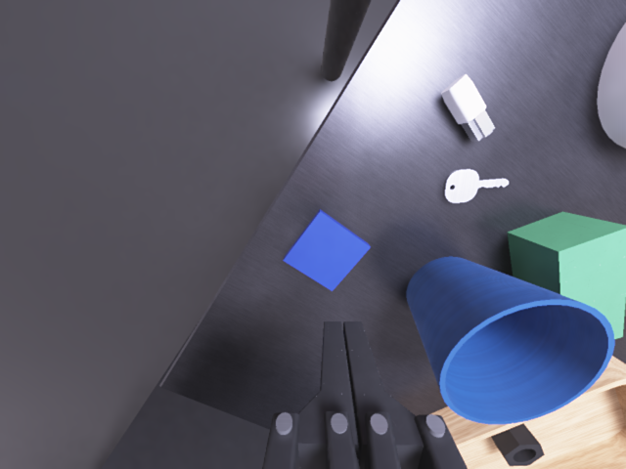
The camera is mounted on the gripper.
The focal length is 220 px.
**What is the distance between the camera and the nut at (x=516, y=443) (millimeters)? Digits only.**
233

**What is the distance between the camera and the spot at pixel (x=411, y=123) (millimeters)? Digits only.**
147

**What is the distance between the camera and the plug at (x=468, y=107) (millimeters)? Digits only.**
133

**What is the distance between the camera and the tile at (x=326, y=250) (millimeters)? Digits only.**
168

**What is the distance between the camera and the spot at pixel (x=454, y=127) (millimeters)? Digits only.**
148

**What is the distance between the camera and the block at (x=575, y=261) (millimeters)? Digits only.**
141

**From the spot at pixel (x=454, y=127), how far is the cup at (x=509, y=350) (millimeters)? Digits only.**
164

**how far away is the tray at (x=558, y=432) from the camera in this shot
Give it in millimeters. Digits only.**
257

